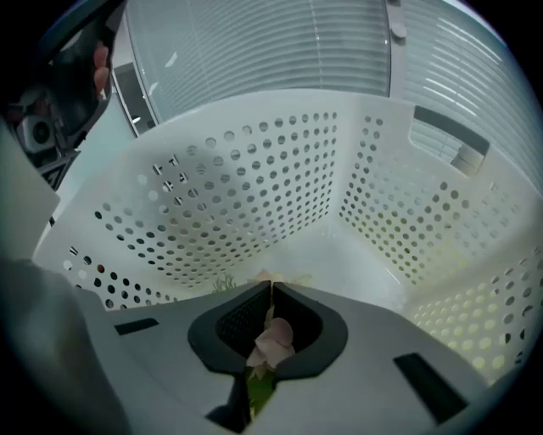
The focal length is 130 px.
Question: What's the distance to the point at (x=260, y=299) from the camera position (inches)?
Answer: 3.5in.

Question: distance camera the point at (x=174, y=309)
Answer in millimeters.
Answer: 52mm.

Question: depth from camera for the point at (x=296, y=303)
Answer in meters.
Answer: 0.074m.

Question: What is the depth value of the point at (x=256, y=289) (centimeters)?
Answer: 9.3cm.

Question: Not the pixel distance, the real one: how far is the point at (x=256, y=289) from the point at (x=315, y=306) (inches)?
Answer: 1.9in.

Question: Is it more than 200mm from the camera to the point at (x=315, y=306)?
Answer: No.

